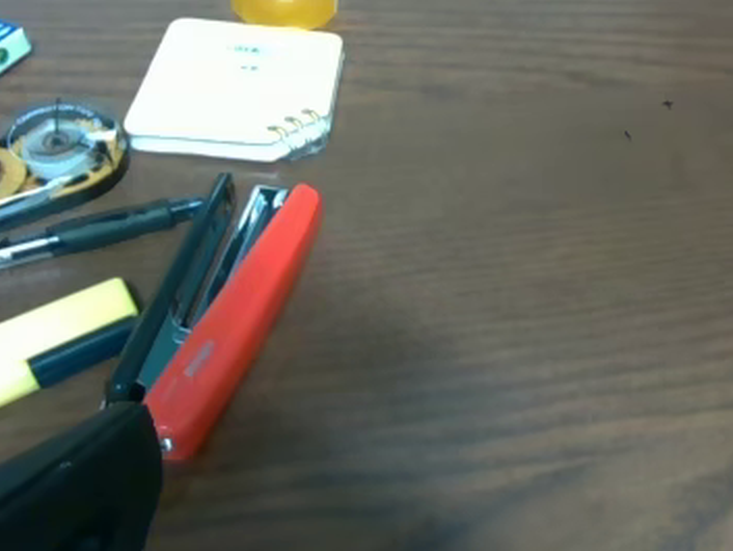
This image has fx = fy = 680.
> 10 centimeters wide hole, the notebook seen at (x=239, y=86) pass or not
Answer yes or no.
yes
